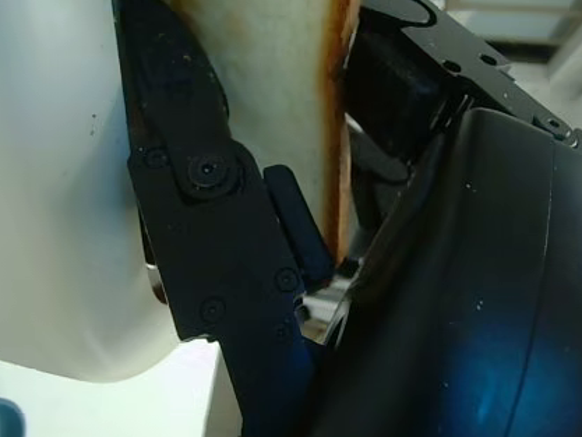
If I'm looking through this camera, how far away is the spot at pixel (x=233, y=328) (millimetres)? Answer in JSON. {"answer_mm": 72}
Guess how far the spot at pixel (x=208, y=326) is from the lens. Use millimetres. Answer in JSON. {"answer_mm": 73}
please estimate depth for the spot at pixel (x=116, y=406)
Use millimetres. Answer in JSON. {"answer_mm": 344}
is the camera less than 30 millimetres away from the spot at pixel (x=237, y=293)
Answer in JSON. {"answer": false}
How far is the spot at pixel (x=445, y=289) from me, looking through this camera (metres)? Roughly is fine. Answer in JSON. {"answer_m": 0.06}
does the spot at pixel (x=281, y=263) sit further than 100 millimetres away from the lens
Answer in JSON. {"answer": false}
